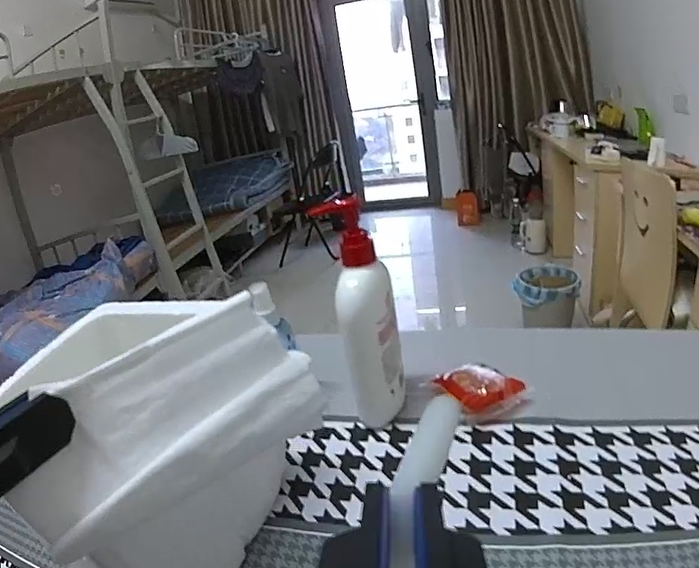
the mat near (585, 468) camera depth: 11.7 in
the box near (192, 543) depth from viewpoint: 9.2 in
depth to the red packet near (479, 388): 14.9 in
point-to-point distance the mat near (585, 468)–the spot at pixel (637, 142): 94.7 in
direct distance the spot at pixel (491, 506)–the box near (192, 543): 8.3 in
